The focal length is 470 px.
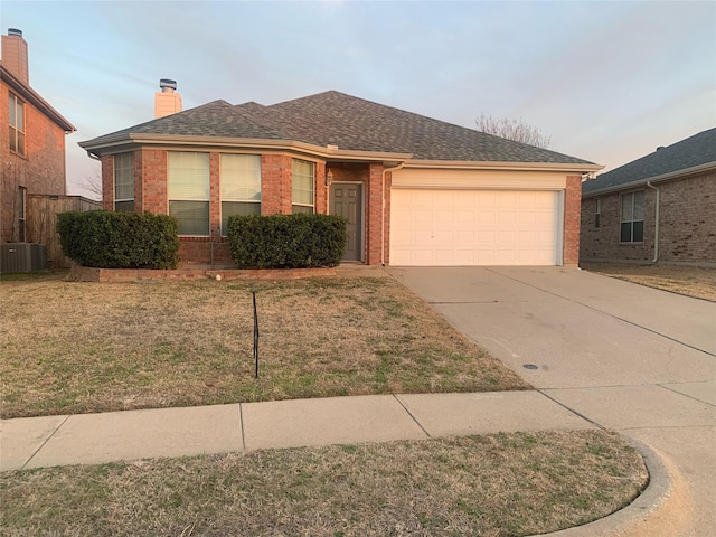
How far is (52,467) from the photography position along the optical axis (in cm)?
326

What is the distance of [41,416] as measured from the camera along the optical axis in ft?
13.8

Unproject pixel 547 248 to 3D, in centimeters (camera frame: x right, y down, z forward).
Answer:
(585, -60, 1444)

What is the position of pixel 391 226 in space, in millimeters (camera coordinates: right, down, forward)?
(968, -1230, 13719)

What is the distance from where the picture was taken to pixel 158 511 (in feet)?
8.86

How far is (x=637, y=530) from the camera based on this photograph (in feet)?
8.77

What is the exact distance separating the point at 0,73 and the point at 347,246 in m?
11.5

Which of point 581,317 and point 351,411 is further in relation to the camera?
point 581,317

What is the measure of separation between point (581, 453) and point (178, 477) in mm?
2931

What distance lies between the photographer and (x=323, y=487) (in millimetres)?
2992

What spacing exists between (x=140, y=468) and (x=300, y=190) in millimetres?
9831

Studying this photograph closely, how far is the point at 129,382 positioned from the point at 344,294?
15.7 feet

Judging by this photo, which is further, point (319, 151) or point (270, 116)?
point (270, 116)

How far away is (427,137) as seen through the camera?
614 inches

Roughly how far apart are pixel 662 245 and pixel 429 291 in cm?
1263

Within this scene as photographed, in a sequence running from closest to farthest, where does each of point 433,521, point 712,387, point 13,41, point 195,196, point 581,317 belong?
point 433,521 < point 712,387 < point 581,317 < point 195,196 < point 13,41

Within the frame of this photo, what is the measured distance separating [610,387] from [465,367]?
1604 mm

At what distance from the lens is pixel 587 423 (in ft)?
14.0

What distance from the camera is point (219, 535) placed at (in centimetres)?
251

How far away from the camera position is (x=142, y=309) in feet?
25.8

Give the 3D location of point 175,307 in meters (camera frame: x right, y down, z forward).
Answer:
(-3.16, 0.67, 8.08)

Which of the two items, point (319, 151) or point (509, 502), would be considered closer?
point (509, 502)

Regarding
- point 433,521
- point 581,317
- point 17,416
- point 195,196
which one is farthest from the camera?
point 195,196
